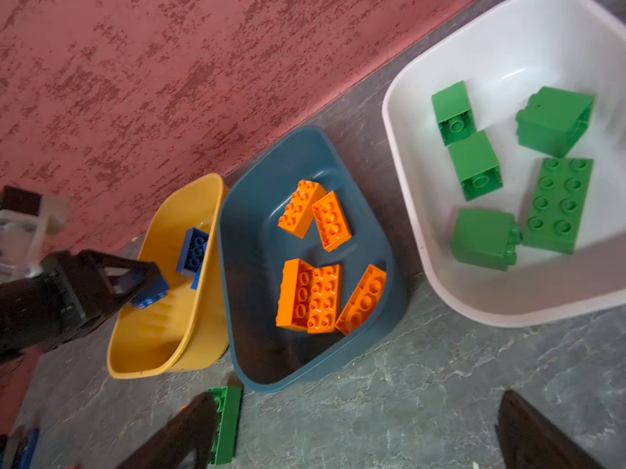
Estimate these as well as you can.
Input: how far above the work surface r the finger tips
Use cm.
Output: 14.9 centimeters
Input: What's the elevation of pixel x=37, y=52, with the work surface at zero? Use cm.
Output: 24.4 centimeters
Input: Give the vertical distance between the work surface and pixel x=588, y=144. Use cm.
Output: 0.0 centimeters
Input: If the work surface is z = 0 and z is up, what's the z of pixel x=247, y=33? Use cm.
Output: 12.0 centimeters
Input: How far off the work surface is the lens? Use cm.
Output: 24.2 centimeters
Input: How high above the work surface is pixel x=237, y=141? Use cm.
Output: 1.7 centimeters
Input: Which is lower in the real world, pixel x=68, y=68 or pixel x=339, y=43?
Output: Pixel x=339, y=43
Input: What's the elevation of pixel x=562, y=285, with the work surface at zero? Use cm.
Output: 0.0 centimeters
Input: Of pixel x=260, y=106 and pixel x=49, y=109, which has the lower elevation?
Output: Pixel x=260, y=106
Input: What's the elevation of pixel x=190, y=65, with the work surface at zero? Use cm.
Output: 13.6 centimeters
